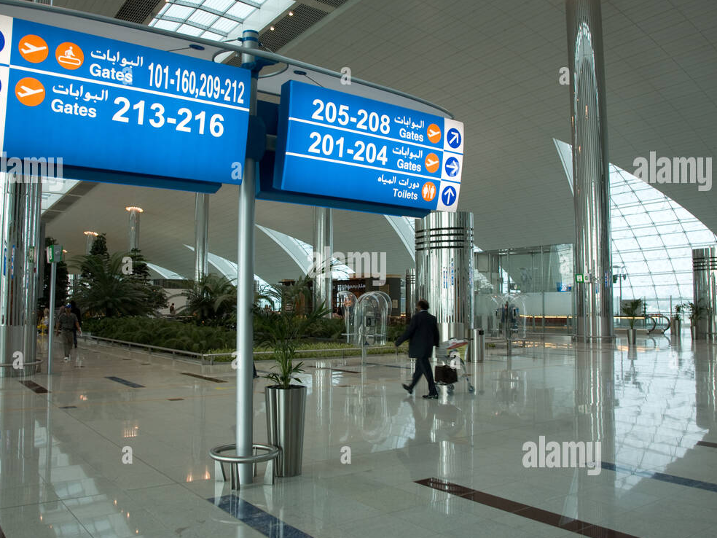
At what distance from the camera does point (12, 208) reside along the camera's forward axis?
39.2 feet

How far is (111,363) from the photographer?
14.7m

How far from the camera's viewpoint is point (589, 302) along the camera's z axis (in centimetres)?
2399

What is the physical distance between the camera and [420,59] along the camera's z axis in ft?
96.4

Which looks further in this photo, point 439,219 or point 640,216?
point 640,216

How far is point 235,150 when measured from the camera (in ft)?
14.9

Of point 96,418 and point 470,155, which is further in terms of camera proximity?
point 470,155

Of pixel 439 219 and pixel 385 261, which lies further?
pixel 385 261

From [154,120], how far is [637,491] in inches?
175

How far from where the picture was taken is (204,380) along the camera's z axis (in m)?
11.3

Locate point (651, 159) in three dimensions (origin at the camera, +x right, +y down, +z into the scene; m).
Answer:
(17.62, -6.56, 36.78)

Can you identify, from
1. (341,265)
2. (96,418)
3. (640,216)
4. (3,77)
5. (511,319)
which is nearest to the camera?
(3,77)

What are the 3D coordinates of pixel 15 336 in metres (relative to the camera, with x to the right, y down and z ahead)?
(-6.80, 1.34, 11.67)

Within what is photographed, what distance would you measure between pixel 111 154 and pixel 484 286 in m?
27.8

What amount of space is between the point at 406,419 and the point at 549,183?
36.8 m

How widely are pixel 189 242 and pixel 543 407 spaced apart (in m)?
67.1

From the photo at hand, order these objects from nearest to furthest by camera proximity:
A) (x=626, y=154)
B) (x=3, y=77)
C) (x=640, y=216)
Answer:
(x=3, y=77), (x=626, y=154), (x=640, y=216)

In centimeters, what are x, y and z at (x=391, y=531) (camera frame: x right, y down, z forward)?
(20, 161, 358)

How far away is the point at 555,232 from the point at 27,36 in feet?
153

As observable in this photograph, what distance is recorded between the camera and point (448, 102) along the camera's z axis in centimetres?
3329

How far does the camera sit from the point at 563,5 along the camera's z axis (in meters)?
25.6

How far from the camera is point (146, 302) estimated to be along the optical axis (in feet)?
93.3

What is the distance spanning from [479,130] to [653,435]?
1252 inches
